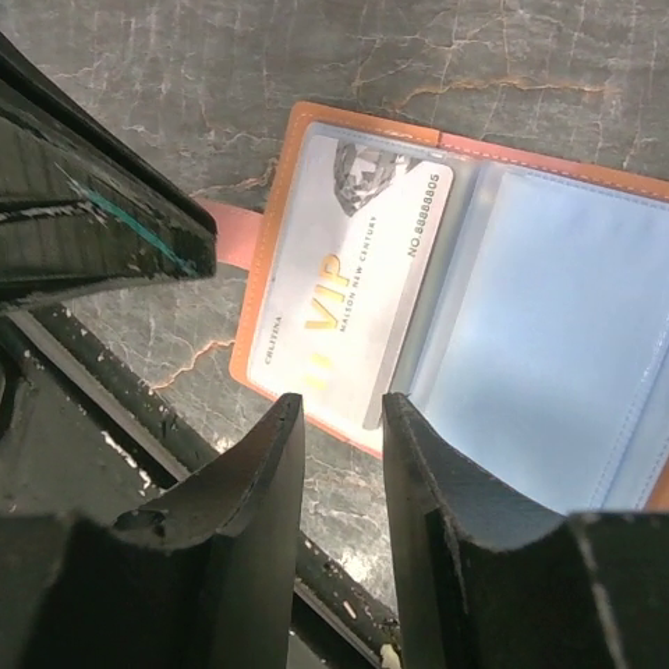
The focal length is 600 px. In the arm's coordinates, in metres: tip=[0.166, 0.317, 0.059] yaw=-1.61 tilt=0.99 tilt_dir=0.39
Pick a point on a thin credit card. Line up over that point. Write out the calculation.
Thin credit card: at (365, 208)
Spot straight below the gripper: (427, 387)
Gap right in the picture ≈ -0.017 m
Gap up in the picture ≈ 0.057 m
Picture right, in the arm's axes = (cos(yaw), sin(yaw)) = (cos(-1.61), sin(-1.61)) = (-0.039, -0.999)
Picture up, in the arm's axes = (-sin(yaw), cos(yaw)) = (0.999, -0.039)
Move = gap right × picture right + gap up × picture up = -0.017 × (-0.039, -0.999) + 0.057 × (0.999, -0.039) = (0.058, 0.015) m
Target = tip + move = (0.166, 0.317) + (0.058, 0.015) = (0.224, 0.332) m
Distance to move = √(0.058² + 0.015²) = 0.060 m
Lined up to begin with (within 0.02 m)? 0.060 ≥ 0.02, so no
